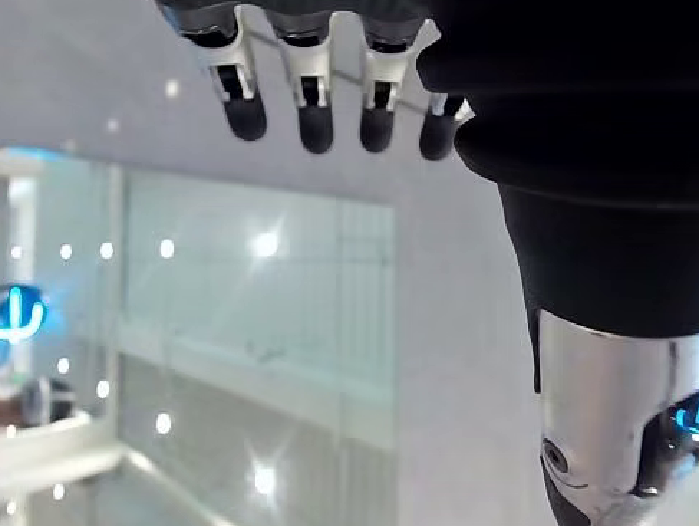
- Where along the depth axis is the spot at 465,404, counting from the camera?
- 100.1 centimeters or so.
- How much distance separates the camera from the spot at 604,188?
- 6.4 centimeters or so.
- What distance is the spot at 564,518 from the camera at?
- 14.5 centimeters, roughly.
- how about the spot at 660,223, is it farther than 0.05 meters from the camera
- Yes
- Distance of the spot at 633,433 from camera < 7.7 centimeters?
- No
